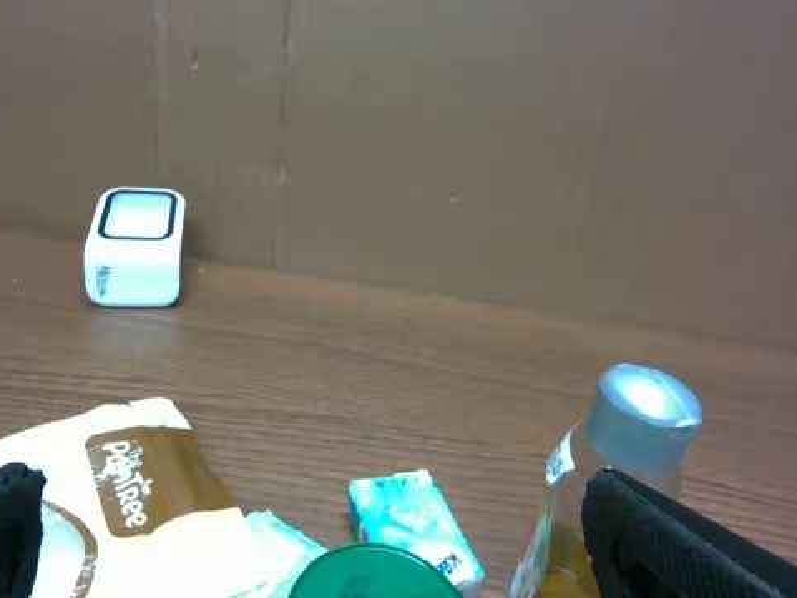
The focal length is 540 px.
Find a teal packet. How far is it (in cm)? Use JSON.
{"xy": [399, 505], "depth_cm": 29.6}
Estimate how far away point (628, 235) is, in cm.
55.8
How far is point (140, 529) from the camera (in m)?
0.258
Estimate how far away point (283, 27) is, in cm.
54.3
